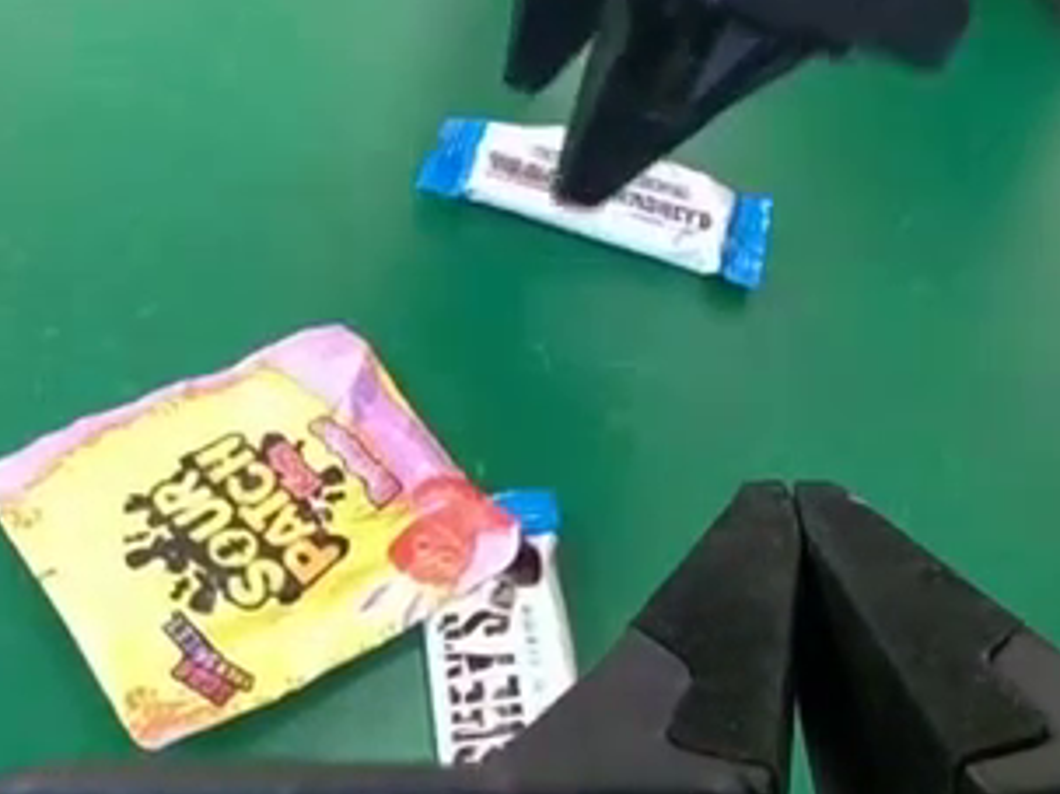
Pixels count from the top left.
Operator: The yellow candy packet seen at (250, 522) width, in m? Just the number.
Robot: 0.076
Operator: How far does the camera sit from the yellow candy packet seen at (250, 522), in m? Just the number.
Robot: 0.221
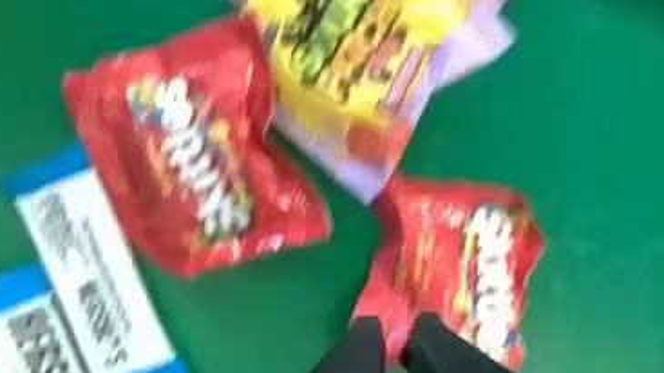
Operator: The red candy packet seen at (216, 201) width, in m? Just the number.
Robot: 0.060
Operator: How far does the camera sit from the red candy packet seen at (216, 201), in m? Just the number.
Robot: 0.201
